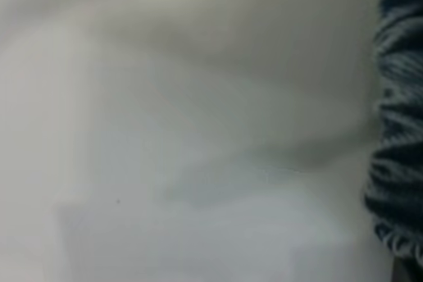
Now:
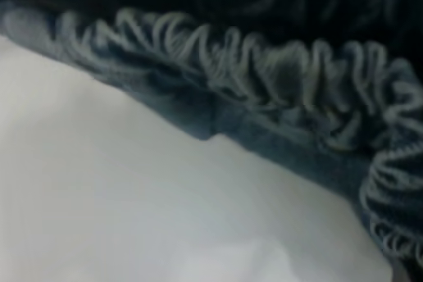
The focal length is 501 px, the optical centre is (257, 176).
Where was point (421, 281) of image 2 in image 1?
on the gripper
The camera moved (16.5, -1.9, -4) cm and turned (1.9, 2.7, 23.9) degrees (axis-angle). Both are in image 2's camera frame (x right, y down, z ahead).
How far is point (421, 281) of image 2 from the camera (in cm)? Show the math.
Match in image 1: it moves with the camera, so can't triangulate
Depth by eye ≈ 11.0 cm
